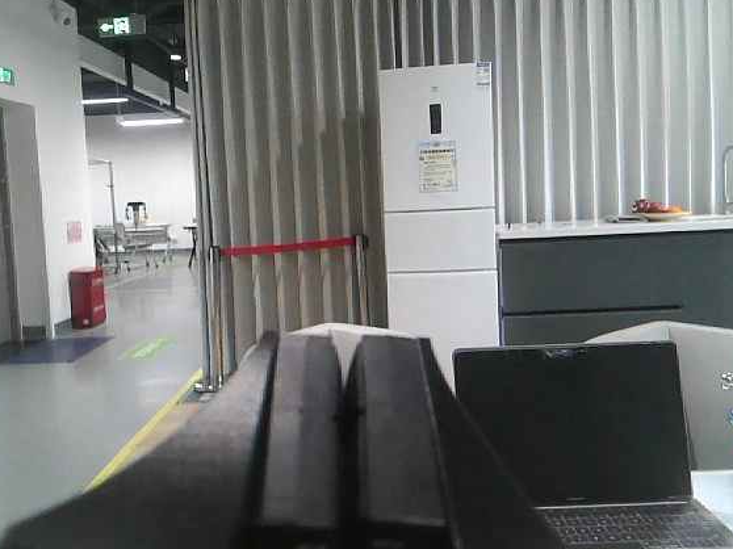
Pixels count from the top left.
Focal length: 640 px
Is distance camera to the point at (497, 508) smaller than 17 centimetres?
Yep
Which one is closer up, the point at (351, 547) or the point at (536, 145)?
The point at (351, 547)
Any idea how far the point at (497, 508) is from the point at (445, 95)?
339.3 centimetres
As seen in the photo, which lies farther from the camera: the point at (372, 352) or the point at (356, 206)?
The point at (356, 206)
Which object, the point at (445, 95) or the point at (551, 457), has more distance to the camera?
The point at (445, 95)
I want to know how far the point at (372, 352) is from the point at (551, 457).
84.8 centimetres
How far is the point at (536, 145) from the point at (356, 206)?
119.5 centimetres
